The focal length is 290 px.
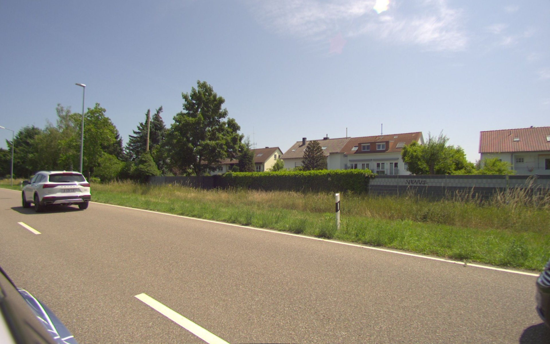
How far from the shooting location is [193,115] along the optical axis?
86.7ft

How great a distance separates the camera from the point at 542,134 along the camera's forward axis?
1457 inches

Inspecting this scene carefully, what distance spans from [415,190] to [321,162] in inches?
457

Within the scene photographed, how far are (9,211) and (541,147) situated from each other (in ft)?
166

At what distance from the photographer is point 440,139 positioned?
1902 cm

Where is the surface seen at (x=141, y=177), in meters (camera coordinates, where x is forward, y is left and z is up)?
(37.99, 17.24, -0.88)

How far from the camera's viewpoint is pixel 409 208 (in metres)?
9.64

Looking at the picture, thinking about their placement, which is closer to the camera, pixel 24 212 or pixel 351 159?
pixel 24 212

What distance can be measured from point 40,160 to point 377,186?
52.8 meters

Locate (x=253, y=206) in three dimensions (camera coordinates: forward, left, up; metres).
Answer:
(14.20, 0.84, -1.73)

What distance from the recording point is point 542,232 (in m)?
7.35

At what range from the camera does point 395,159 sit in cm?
4440

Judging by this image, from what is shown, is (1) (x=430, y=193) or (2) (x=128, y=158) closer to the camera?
(1) (x=430, y=193)

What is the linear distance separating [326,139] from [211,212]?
49.4 metres

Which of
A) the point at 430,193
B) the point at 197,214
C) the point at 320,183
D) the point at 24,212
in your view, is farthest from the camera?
the point at 320,183

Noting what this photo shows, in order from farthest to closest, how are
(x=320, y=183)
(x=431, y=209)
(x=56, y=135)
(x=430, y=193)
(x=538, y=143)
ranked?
(x=56, y=135), (x=538, y=143), (x=320, y=183), (x=430, y=193), (x=431, y=209)

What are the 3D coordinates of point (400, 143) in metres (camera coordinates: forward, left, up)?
(46.52, -21.20, 4.39)

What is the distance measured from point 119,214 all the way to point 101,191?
1.24 meters

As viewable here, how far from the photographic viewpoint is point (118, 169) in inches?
1521

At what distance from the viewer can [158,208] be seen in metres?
13.8

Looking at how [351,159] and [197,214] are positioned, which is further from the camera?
[351,159]

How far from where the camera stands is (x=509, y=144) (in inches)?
1487

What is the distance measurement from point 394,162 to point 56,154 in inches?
2137
